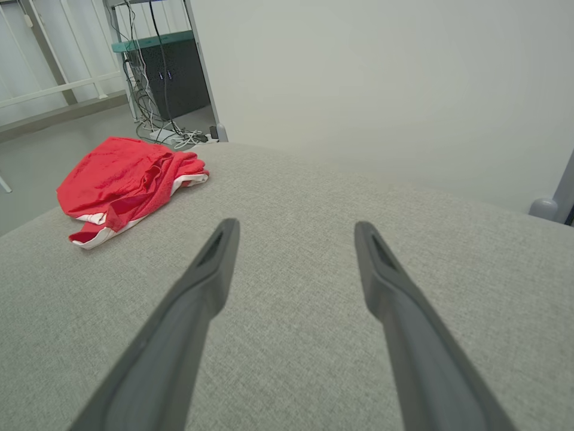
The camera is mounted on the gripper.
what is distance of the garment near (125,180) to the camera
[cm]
40.5 cm
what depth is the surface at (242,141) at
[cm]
106.0 cm
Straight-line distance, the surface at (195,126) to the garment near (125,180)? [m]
1.848 m
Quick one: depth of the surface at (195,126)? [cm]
210.4 cm
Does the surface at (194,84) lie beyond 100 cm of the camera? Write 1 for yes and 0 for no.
1
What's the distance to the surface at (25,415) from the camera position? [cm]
19.4 cm
